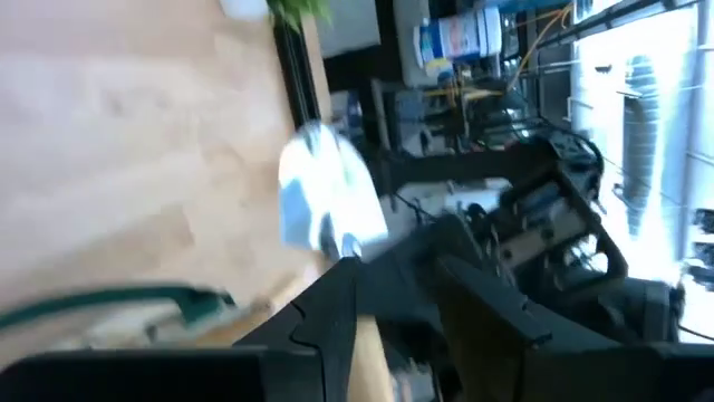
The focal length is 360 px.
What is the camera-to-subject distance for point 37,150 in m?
0.260

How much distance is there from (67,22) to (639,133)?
4.179 m

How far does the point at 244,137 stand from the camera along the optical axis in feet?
1.604

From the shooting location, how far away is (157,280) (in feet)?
1.134

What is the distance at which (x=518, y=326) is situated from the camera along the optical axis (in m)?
0.063

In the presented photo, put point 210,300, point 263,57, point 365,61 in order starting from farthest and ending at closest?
1. point 365,61
2. point 263,57
3. point 210,300

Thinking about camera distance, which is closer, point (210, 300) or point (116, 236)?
point (210, 300)

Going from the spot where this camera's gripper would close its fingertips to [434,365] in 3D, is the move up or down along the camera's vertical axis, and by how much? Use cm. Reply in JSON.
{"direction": "down", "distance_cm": 7.0}

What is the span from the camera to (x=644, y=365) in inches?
1.43

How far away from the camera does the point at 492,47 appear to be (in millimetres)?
915

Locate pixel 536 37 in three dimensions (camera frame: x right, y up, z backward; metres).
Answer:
(2.069, 1.968, -4.210)

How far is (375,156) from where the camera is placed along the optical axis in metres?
0.609

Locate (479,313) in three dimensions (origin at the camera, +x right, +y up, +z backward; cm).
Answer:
(2.5, -2.2, -7.5)

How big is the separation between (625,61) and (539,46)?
1.120 m

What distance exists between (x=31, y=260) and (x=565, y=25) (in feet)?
16.005

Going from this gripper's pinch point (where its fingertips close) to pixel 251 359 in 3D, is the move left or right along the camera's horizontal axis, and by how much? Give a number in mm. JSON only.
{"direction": "left", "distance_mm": 21}

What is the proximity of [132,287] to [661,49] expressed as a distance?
406.8cm

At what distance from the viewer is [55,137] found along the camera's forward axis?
27.2 centimetres

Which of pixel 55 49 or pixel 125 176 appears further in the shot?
pixel 125 176

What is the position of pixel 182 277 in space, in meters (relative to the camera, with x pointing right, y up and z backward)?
(-0.184, -0.075, -0.373)

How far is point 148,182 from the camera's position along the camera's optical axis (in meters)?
0.345

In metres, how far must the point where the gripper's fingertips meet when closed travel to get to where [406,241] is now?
0.053

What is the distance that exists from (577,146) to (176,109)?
18.97 inches

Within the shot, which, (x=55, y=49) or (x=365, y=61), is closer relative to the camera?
(x=55, y=49)

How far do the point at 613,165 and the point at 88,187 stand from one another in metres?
4.394

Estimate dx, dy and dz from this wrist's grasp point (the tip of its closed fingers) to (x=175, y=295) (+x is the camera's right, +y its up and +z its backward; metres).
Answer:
(-0.123, -0.036, -0.111)

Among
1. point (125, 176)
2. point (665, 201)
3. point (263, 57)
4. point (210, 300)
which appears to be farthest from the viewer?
point (665, 201)
